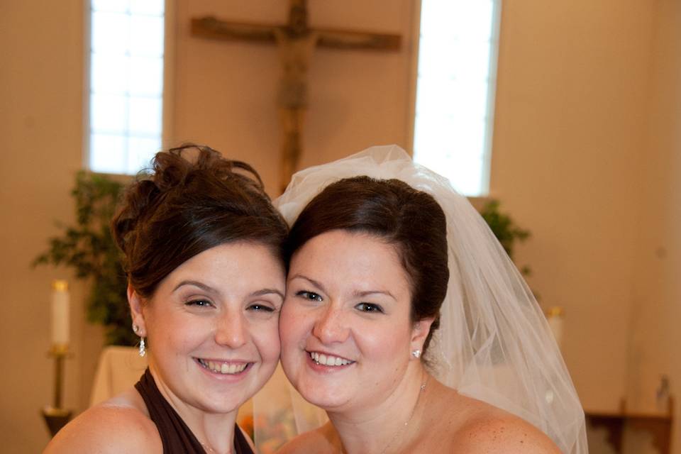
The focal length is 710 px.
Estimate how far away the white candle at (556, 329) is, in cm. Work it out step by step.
Endpoints: (557, 306), (559, 346)
Actual size ≈ 27.2 cm
Size in pixels = sqrt((559 - 557)^2 + (346 - 306)^2) = 40 px
Distance = focal length * actual size / size in pixels = 710 * 27.2 / 40 = 482.8 cm
